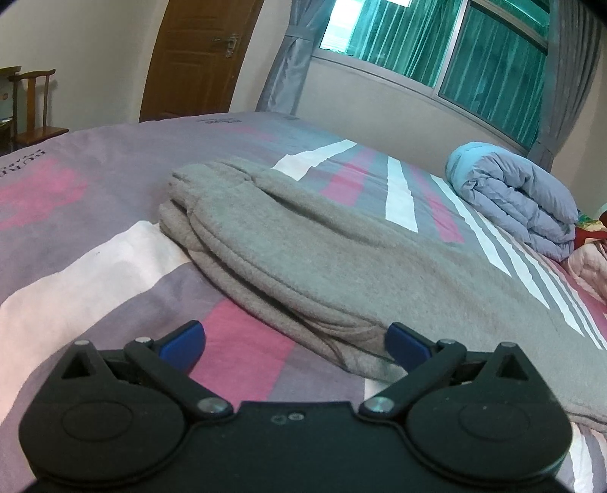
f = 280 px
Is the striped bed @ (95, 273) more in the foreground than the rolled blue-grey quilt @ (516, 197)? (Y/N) Y
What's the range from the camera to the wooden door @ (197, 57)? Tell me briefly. Roughly 1459 mm from the viewpoint.
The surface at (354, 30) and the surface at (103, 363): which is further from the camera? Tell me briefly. The surface at (354, 30) is further.
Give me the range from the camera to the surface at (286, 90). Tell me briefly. It's roughly 1404 mm from the lens.
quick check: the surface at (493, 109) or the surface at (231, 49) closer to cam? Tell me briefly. It looks like the surface at (231, 49) is nearer.
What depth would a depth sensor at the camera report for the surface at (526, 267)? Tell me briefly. The depth is 460 mm.
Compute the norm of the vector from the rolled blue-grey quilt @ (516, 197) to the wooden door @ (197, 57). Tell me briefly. About 1950 mm apart.
